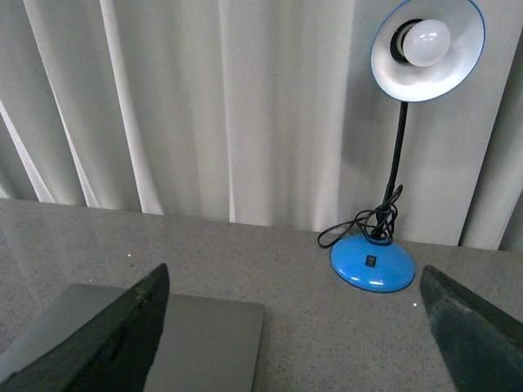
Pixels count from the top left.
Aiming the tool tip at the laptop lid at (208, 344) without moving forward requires 7.6 cm left and 29.4 cm down.
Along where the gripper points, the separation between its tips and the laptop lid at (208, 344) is 18.8 cm.
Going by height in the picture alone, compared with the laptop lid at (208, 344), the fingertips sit higher.
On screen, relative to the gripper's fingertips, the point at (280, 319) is lower.
